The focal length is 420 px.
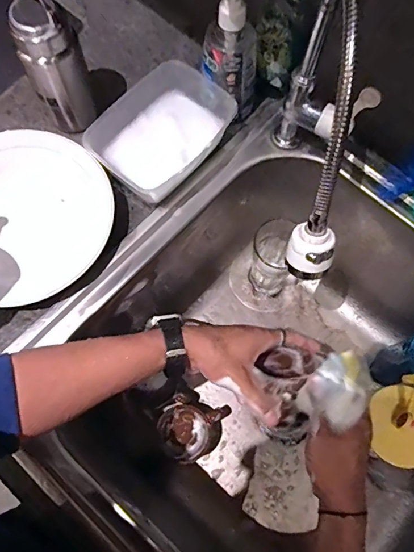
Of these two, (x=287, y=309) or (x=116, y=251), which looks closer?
(x=116, y=251)

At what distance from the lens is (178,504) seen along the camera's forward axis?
669mm

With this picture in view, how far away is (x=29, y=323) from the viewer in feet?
1.620

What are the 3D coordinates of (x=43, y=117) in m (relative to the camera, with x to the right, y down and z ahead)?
(-0.228, -0.220, 0.595)

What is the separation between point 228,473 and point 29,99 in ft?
2.116

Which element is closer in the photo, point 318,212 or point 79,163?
point 318,212

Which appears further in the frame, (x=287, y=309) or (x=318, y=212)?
(x=287, y=309)

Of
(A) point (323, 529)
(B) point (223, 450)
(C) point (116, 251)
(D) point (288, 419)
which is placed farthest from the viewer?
(B) point (223, 450)

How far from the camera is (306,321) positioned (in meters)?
0.766

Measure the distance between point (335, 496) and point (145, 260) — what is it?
33.2 centimetres

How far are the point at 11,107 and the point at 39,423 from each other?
0.442 metres

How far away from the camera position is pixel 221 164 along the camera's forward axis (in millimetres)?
566

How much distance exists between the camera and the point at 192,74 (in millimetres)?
557

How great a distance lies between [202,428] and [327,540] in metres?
0.357

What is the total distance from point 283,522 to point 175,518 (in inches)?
6.92

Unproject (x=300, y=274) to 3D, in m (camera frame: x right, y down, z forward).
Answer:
(0.098, -0.002, 0.436)

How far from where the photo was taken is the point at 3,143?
1.750 feet

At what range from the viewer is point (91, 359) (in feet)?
1.311

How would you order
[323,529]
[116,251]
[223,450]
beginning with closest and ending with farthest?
[323,529] → [116,251] → [223,450]

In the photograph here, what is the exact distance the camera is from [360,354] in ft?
2.435

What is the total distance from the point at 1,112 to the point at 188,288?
38.0 cm

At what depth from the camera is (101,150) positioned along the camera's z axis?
1.741 ft

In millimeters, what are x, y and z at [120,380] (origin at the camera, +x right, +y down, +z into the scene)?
(-86, 104, 410)
